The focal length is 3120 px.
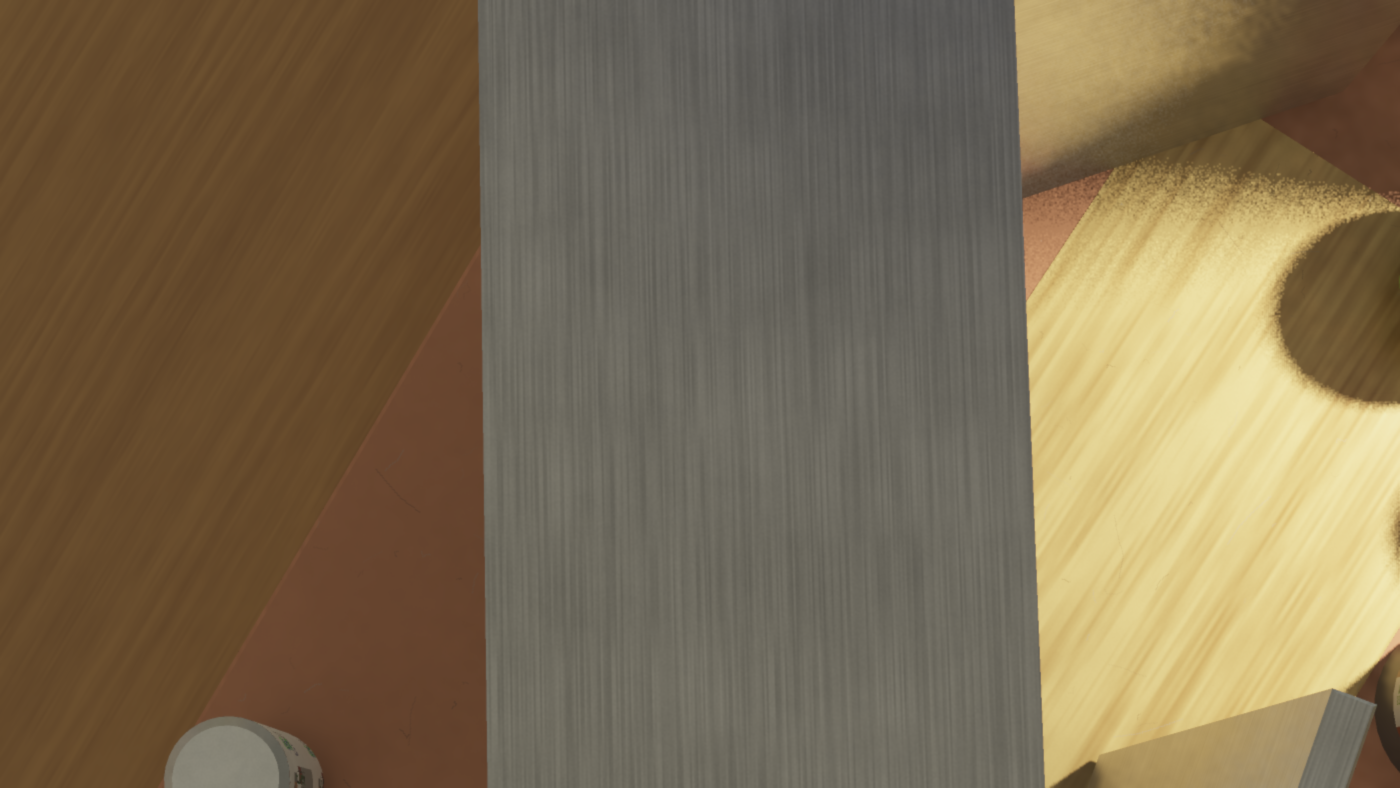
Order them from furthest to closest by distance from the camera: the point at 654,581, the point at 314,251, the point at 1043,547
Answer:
the point at 314,251
the point at 1043,547
the point at 654,581

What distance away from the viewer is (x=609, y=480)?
0.93 m

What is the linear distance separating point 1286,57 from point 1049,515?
24.6 centimetres

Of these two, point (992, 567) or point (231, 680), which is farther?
point (231, 680)

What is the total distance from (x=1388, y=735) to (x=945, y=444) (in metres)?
0.57

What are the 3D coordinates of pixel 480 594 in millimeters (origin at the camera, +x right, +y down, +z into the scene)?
(-102, 94, 1456)

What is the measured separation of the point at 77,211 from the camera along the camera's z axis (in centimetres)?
213.2

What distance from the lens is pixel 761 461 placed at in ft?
3.05

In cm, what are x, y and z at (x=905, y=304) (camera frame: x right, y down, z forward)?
(6.2, -2.7, 93.8)

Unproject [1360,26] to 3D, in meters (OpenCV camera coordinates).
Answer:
(0.285, -0.159, 1.348)

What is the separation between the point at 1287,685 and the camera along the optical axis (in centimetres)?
145.1

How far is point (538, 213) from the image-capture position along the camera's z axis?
94.2cm

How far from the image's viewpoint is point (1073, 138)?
1377 mm

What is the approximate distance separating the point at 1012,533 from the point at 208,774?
0.50m

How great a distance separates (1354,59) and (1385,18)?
0.07m

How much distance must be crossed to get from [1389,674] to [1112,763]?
0.483ft

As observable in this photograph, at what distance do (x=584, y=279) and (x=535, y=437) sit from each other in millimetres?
50

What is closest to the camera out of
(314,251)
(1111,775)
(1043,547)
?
(1111,775)

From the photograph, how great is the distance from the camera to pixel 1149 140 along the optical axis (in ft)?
4.74

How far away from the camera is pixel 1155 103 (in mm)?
1362

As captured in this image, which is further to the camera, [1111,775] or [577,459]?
[1111,775]

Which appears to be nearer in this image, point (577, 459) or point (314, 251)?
point (577, 459)

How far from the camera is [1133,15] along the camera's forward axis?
1.18 metres
